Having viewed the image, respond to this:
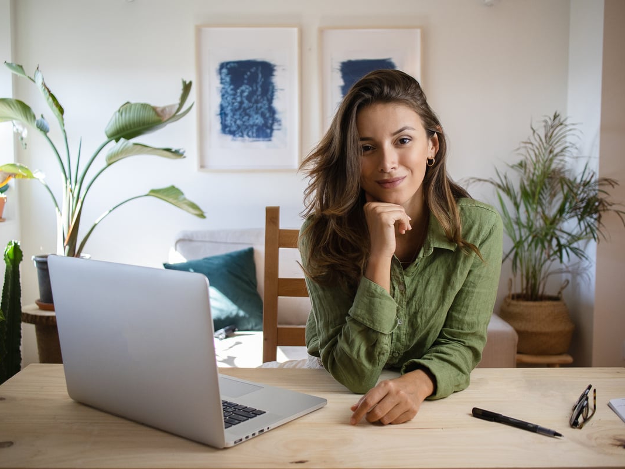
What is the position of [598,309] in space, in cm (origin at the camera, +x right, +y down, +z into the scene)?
(150, 39, 331)

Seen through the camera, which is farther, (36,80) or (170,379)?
(36,80)

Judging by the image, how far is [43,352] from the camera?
9.69ft

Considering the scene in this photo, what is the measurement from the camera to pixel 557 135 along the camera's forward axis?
140 inches

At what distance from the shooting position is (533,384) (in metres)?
1.21

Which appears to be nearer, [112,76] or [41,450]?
[41,450]

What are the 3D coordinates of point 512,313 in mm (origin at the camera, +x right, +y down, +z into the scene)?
(1054, 414, 3319)

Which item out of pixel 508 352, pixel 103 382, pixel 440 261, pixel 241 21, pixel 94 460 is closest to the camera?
pixel 94 460

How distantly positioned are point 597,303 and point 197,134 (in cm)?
235

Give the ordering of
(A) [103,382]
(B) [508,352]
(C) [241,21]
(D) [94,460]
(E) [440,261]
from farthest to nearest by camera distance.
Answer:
(C) [241,21] → (B) [508,352] → (E) [440,261] → (A) [103,382] → (D) [94,460]

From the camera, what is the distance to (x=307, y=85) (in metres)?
3.56

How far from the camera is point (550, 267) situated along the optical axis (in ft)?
11.9

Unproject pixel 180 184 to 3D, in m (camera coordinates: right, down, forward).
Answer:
(-0.76, -0.29, 3.60)

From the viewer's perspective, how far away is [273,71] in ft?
11.6

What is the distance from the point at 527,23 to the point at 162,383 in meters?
3.29

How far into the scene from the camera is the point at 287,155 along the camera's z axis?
3.59 metres

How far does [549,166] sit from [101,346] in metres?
2.80

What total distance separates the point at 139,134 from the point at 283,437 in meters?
2.25

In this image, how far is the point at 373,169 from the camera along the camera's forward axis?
56.3 inches

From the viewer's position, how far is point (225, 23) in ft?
11.5

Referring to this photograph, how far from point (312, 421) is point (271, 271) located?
0.91m

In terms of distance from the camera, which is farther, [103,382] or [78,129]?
[78,129]

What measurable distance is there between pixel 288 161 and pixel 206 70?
68cm
